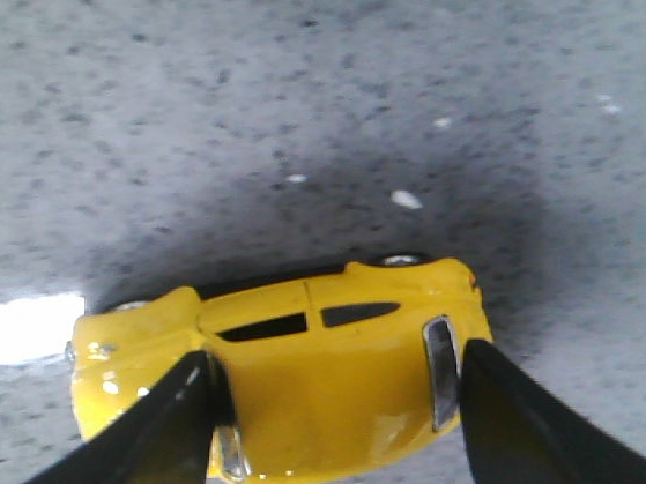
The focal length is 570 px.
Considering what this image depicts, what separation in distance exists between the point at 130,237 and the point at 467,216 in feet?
0.293

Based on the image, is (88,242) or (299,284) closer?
(299,284)

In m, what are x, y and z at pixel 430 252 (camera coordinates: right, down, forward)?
(0.030, 0.003, 0.156)

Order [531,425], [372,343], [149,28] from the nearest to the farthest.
[531,425], [372,343], [149,28]

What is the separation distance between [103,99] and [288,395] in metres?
0.084

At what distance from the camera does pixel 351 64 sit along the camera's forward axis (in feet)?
0.476

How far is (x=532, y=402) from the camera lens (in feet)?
0.287

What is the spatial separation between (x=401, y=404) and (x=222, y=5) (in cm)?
10.2

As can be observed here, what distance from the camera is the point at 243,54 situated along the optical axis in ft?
0.465

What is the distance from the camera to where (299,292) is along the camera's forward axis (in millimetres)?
121

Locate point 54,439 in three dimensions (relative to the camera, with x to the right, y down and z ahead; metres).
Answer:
(-0.069, 0.051, 0.150)

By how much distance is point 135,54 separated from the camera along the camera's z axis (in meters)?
0.139

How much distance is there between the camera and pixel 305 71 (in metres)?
0.144

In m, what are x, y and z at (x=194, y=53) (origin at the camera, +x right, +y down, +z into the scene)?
(-0.031, -0.046, 0.140)

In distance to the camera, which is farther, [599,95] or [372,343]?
[599,95]

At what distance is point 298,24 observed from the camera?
142 mm

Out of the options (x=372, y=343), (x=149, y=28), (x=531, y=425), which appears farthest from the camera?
(x=149, y=28)

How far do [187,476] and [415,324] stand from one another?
51mm

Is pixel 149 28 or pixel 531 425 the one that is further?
pixel 149 28

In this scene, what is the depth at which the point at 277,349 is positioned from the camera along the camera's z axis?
0.365ft

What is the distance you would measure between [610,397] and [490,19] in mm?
115

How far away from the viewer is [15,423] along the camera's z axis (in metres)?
0.148

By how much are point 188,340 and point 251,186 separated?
46 mm
